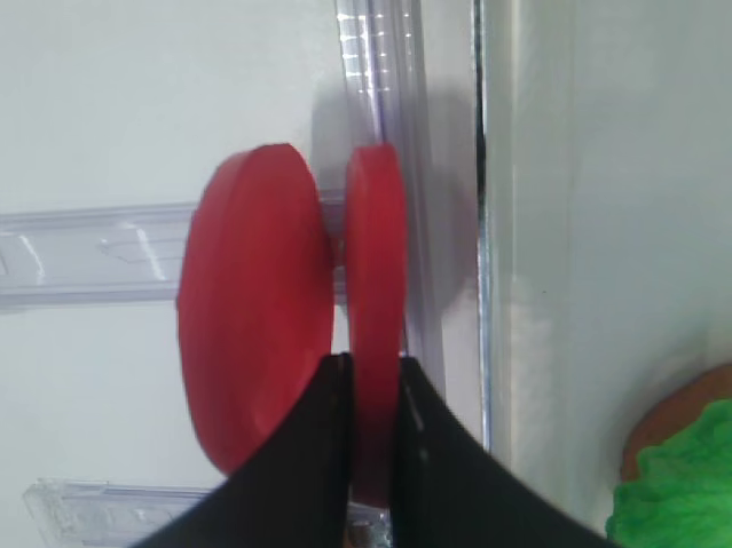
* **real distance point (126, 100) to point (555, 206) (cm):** 13
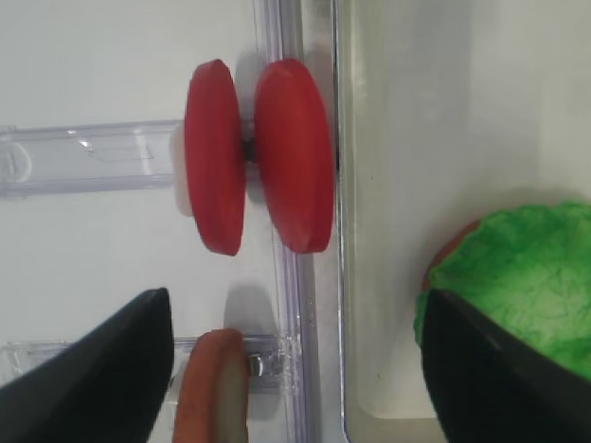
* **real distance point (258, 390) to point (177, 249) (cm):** 10
